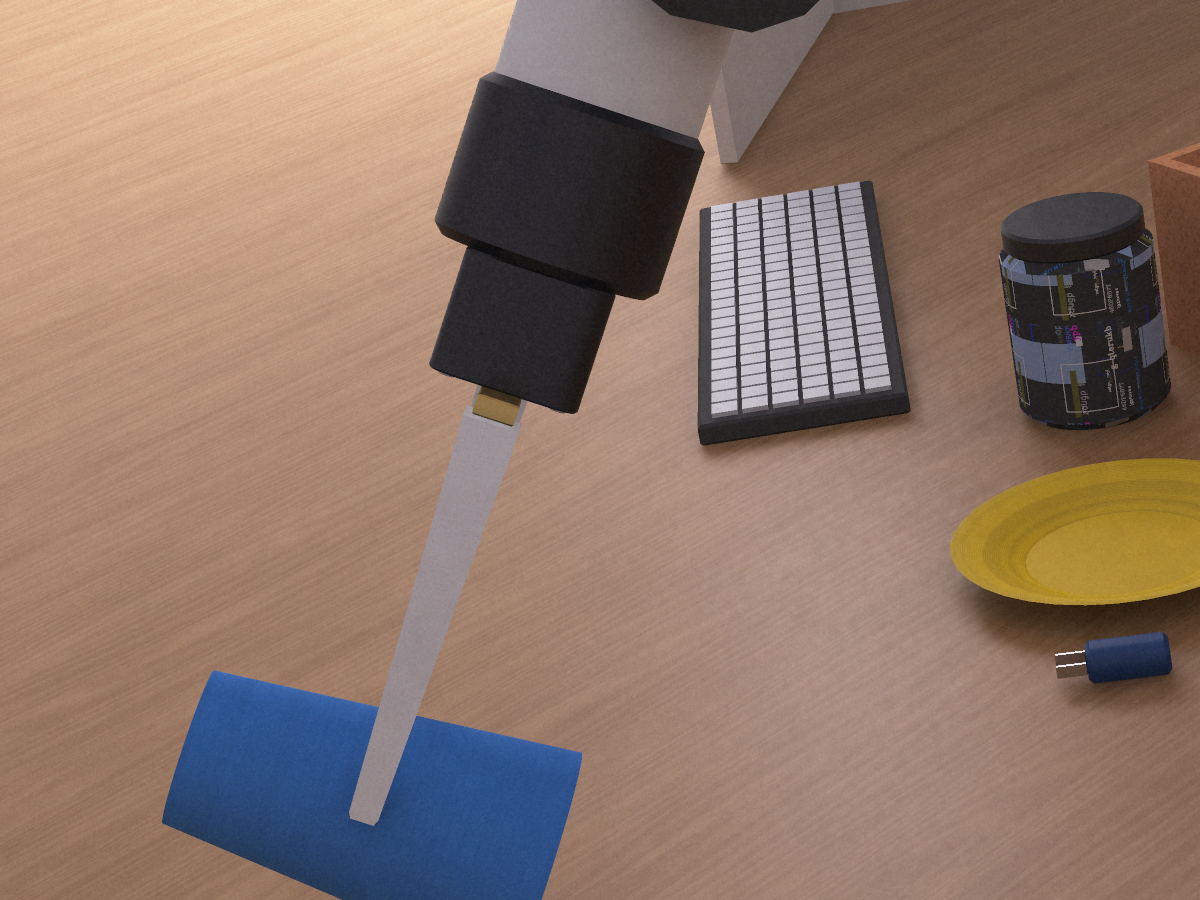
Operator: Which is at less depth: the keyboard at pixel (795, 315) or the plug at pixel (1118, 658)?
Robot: the plug
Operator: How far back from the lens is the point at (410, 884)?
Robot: 0.87 meters
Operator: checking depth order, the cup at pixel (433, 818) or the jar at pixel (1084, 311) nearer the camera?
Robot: the cup
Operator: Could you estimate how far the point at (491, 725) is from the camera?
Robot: 1.54 meters
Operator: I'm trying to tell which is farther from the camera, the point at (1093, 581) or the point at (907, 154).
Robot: the point at (907, 154)
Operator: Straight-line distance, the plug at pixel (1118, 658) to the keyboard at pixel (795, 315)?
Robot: 0.58 meters
